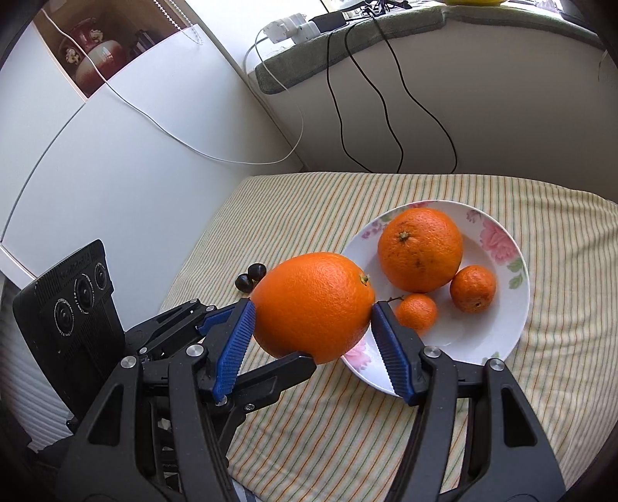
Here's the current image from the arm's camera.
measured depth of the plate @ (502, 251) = 154 millimetres
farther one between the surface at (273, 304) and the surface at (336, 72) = the surface at (336, 72)
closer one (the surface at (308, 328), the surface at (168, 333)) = the surface at (308, 328)
